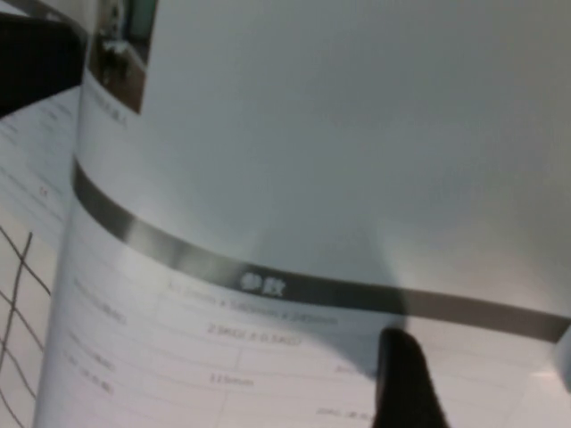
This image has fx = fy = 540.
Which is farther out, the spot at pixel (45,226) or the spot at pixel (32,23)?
spot at pixel (45,226)
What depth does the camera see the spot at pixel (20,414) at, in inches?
13.3
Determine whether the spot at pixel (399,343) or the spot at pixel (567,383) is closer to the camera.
spot at pixel (399,343)
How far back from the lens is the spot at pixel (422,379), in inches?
3.7
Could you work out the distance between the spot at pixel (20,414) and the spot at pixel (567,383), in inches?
12.6
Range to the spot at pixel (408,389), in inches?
3.6
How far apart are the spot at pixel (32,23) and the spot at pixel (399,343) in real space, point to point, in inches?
5.8
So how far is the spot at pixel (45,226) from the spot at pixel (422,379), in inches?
8.1
